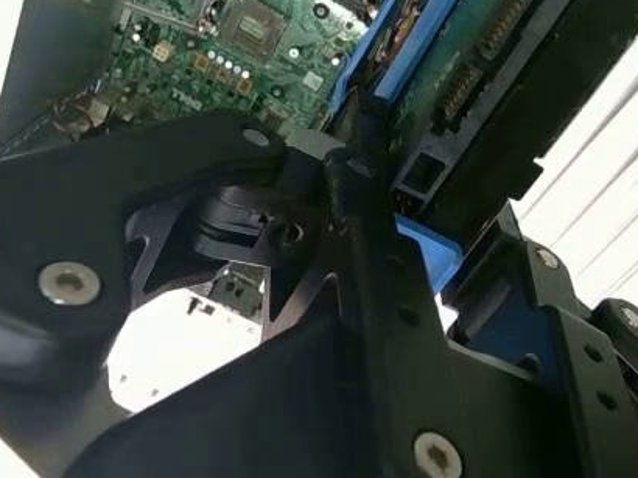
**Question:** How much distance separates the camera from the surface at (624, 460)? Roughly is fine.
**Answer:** 8 cm from the camera.

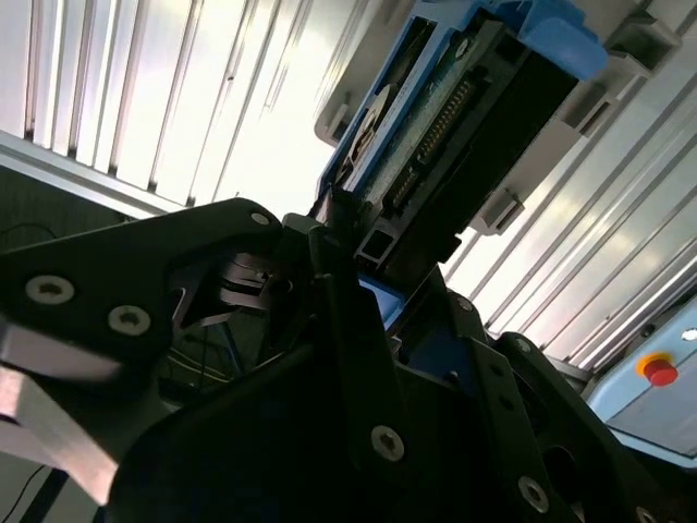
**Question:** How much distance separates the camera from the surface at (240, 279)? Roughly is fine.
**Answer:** 11 cm from the camera.

